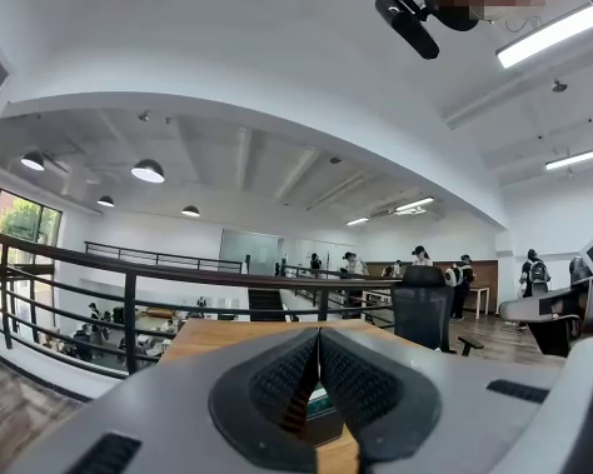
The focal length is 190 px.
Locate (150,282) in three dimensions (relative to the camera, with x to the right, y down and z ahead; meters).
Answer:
(-4.265, 1.289, 4.784)

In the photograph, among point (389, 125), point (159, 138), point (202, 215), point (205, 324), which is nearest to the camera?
point (205, 324)

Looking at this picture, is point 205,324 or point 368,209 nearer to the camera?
point 205,324

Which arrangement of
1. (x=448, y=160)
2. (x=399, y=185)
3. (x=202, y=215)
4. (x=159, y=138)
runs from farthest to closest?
1. (x=202, y=215)
2. (x=399, y=185)
3. (x=159, y=138)
4. (x=448, y=160)

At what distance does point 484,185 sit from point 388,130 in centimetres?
269.6

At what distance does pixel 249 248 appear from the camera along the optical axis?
6.25m

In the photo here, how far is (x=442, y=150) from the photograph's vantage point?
81.82 inches

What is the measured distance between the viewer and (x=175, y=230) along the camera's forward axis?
5544 mm

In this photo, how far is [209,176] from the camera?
5.55 metres

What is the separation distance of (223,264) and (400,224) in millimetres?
5895

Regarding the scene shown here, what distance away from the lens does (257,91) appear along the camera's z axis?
1.26m

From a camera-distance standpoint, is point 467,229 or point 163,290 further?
point 163,290

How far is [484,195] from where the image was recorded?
2424 mm

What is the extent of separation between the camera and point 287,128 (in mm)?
1394

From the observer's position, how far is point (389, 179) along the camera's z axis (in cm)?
430.7

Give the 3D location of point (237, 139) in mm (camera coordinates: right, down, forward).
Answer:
(-1345, -2156, 3884)

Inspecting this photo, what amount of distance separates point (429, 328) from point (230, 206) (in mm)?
6136

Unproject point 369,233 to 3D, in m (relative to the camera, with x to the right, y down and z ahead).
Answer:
(2.630, -0.139, 6.477)

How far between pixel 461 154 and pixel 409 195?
2551mm

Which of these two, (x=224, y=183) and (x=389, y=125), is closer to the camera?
(x=389, y=125)

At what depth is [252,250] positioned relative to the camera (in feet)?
20.54

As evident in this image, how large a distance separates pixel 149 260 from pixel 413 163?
699.8 cm

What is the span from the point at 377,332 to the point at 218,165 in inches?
215.44
